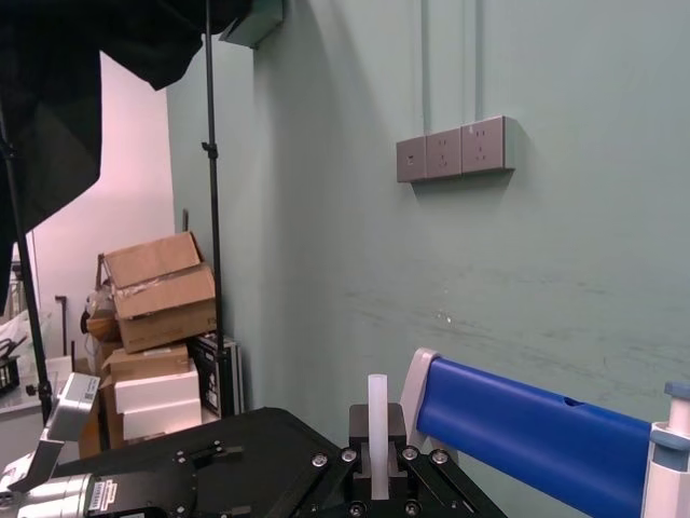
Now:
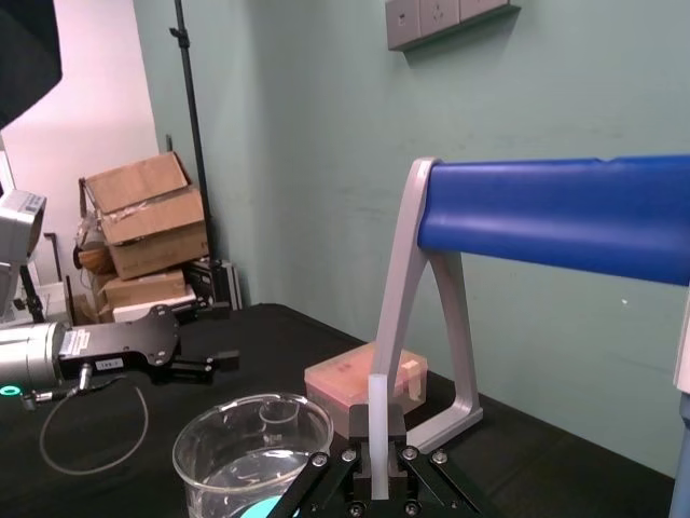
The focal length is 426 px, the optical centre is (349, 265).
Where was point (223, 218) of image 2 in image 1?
[232, 295]
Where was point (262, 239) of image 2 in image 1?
[268, 323]
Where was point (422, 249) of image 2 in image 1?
[421, 432]
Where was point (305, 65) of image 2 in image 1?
[321, 176]
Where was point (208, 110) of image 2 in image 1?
[226, 196]
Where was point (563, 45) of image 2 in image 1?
[551, 207]
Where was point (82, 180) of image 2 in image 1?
[101, 256]
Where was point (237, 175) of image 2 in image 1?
[249, 260]
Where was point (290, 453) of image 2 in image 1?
out of view
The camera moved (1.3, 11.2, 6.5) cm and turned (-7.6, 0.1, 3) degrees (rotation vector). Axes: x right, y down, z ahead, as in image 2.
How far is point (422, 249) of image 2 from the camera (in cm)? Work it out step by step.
In image 1: (421, 432)
Lens distortion: small
Without the rotation = (421, 432) rotated by (7.6, -0.1, -3) degrees = (424, 366)
Parallax in y = 366 - 249 = 117 px
Pixels from centre = 366 - 265 = 101 px
Depth = (focal length · move down - pixels from centre · move ahead) / parallax = (426 · 11.2 - 101 · 6.5) / 117 = (4771.2 - 656.5) / 117 = 4114.7 / 117 = 35.2 cm
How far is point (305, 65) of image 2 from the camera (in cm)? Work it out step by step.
In image 1: (321, 176)
Lens distortion: small
Without the rotation = (321, 176) rotated by (7.6, -0.1, -3) degrees = (313, 117)
Parallax in y = 117 - 65 = 52 px
Pixels from centre = 117 - 265 = -148 px
Depth = (focal length · move down - pixels from centre · move ahead) / parallax = (426 · 11.2 - (-148) · 6.5) / 52 = (4771.2 - (-962)) / 52 = 5733.2 / 52 = 110.3 cm
